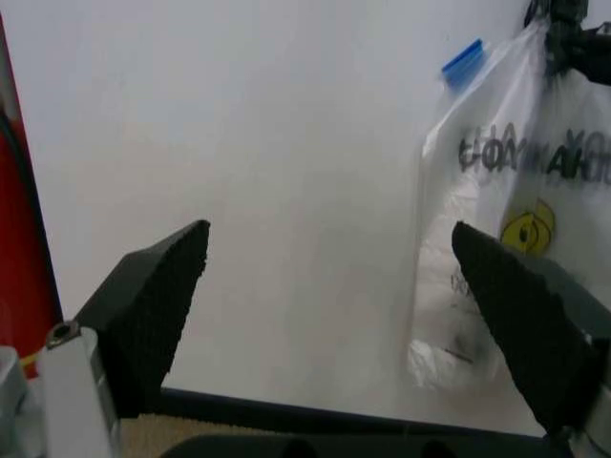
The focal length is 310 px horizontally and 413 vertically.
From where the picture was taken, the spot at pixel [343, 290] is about 20.8 inches away.
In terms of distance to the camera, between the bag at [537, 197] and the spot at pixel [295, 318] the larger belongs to the spot at pixel [295, 318].
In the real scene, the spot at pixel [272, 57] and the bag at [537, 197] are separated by 15.7 inches, point to point.
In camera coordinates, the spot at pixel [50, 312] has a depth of 24.1 inches.
